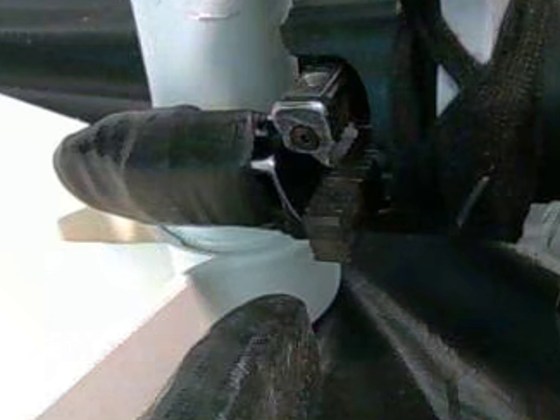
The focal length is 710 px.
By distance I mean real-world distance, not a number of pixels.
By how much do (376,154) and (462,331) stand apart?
2.84 inches

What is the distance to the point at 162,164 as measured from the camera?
0.476ft

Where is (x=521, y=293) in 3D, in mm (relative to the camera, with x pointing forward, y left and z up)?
(186, -67, -23)

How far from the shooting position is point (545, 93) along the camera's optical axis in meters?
0.118

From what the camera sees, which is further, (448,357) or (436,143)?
(448,357)

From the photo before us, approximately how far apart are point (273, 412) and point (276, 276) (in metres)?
0.094

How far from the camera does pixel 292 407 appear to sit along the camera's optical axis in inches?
3.32

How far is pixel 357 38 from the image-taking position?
12.6 centimetres

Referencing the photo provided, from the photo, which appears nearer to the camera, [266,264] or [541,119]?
[541,119]

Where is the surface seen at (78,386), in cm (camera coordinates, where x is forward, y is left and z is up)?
(14.0, 3.8, -3.4)

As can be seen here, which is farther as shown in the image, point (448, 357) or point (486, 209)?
point (448, 357)

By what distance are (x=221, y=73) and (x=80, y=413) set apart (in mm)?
76

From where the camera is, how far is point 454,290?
192 mm

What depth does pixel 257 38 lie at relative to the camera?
15.6cm

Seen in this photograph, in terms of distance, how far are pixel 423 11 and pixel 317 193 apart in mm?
38

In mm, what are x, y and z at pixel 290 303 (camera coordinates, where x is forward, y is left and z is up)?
(98, -2, -13)

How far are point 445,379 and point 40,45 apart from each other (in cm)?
24.0

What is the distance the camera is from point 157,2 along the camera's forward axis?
0.512 feet

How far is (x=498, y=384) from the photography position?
16.6 centimetres

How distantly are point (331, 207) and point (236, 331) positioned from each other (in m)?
0.046

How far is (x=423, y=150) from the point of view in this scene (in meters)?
0.127
